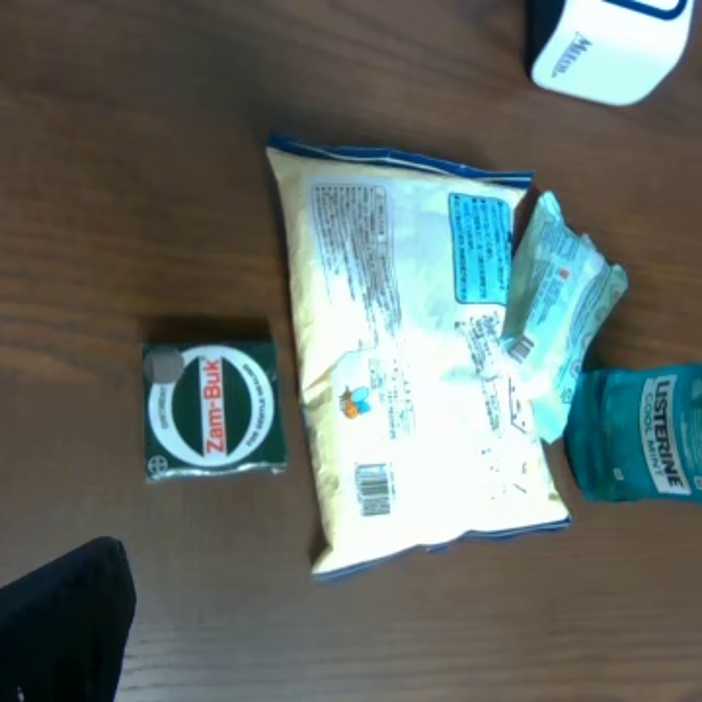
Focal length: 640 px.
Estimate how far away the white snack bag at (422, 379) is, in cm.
31.6
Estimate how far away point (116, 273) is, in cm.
30.9
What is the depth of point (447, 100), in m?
0.391
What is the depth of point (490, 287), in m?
0.294
